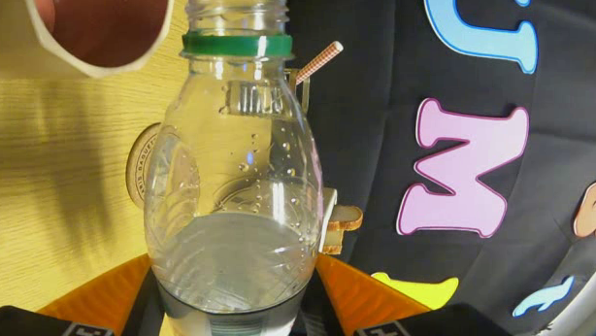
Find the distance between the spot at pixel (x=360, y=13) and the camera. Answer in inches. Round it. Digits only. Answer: 24
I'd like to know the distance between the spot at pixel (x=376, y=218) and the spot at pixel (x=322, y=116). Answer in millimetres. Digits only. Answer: 301
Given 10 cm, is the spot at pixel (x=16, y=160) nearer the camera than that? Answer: No.
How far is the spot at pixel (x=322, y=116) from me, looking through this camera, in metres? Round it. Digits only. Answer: 0.70
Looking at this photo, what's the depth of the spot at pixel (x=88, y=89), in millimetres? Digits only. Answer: 203
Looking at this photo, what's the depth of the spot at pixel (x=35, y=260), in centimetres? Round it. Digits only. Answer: 16
